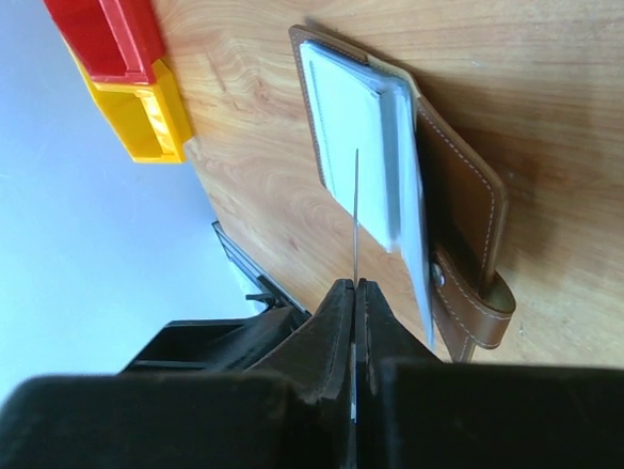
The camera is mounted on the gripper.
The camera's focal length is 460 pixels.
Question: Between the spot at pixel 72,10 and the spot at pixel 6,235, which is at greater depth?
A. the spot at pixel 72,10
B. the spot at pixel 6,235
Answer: B

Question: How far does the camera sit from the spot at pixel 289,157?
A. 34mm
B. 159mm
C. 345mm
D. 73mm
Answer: C

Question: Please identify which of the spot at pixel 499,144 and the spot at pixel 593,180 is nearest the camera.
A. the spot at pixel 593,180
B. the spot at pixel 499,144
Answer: A

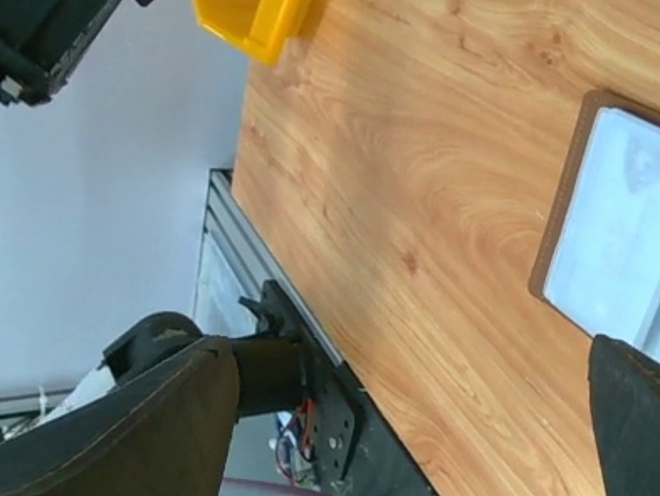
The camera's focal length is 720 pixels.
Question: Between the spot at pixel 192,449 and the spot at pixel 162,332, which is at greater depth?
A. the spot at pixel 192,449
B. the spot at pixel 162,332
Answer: B

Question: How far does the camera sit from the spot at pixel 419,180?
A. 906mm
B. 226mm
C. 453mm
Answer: C

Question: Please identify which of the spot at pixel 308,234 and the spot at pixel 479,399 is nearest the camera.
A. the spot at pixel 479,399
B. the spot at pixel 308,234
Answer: A

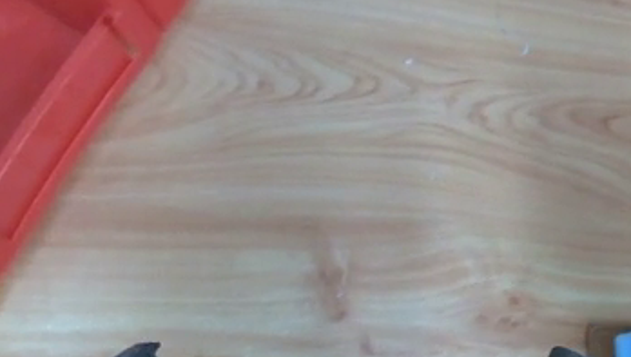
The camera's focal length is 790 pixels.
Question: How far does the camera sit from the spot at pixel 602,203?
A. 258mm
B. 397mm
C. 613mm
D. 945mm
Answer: B

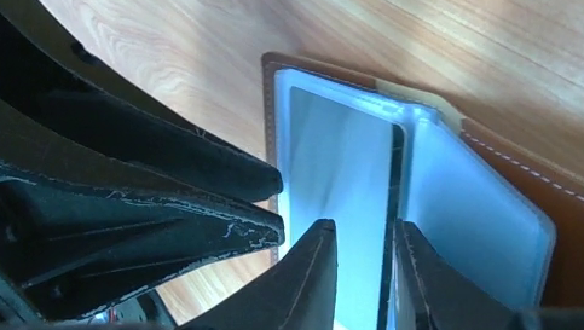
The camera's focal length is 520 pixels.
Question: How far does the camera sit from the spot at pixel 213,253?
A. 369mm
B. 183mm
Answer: B

